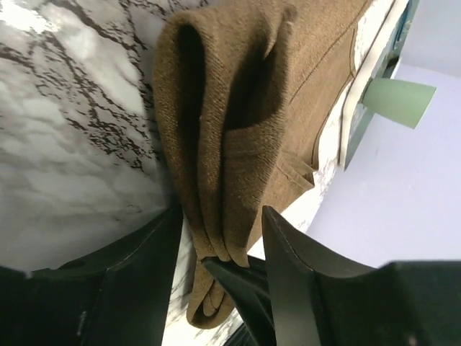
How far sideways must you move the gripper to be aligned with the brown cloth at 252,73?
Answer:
0.014 metres right
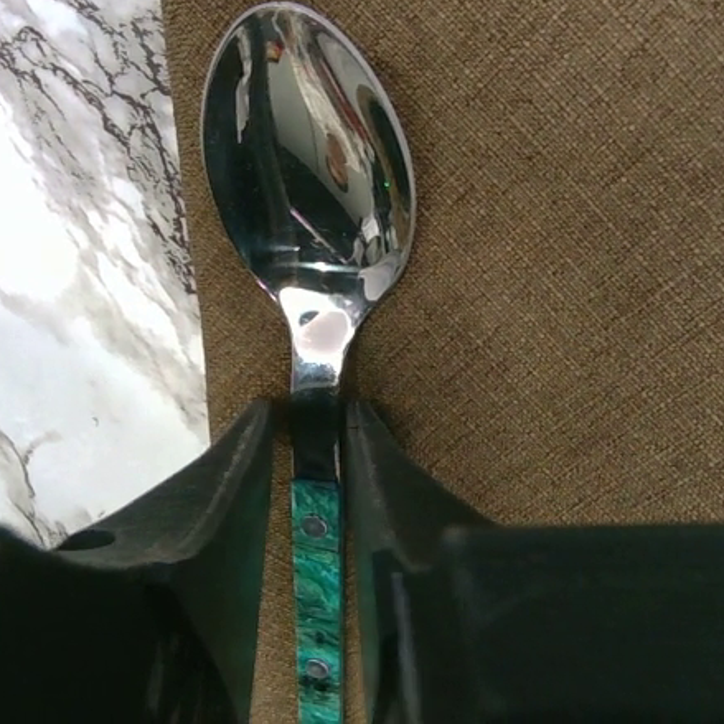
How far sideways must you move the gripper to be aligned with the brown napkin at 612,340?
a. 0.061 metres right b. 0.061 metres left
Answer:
a
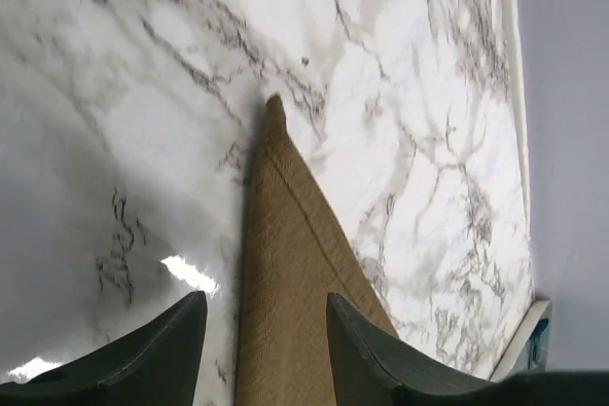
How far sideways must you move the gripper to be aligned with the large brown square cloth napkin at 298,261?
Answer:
0.014 metres right
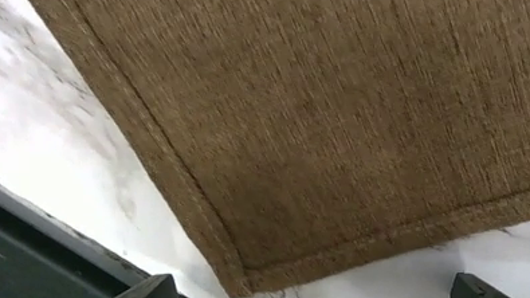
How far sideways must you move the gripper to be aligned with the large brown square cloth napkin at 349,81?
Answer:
0.010 metres right
